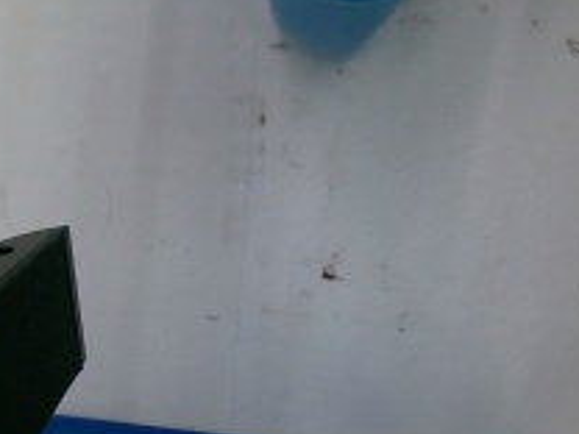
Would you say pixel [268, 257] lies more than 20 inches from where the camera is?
no
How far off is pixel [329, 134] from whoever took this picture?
10.4 inches
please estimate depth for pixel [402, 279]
10.7 inches
